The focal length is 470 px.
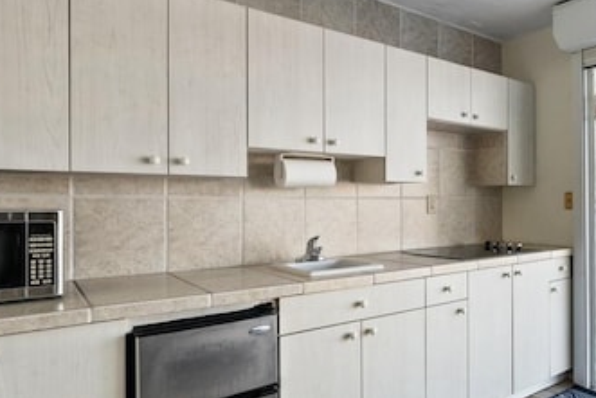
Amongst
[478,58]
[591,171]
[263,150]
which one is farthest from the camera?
[478,58]

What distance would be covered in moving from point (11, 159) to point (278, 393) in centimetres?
130

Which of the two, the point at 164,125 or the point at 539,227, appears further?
the point at 539,227

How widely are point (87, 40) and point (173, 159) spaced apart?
0.53 metres

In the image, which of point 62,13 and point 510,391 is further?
point 510,391

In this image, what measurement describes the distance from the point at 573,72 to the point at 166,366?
118 inches

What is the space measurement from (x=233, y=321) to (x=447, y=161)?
2122 millimetres

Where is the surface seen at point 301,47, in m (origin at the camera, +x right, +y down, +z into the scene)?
(0.05, -0.76, 2.41)

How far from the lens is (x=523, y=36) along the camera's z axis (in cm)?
338

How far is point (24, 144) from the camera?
1939mm

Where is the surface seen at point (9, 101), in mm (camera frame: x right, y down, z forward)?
(-959, -339, 1917)

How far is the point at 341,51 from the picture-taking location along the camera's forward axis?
2.51 metres

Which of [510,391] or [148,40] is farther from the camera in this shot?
[510,391]

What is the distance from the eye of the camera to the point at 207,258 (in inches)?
99.6

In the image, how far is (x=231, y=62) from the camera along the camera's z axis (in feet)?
7.43

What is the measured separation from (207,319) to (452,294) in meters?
1.31

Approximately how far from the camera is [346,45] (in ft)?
8.29

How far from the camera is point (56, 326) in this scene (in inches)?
65.7

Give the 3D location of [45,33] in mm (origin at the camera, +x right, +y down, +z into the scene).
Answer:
(-868, -601, 1959)

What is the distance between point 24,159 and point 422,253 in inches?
83.2

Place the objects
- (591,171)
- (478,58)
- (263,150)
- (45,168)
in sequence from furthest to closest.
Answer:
(478,58), (591,171), (263,150), (45,168)

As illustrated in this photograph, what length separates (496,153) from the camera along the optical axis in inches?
127

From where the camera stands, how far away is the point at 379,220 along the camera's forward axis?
3051 mm
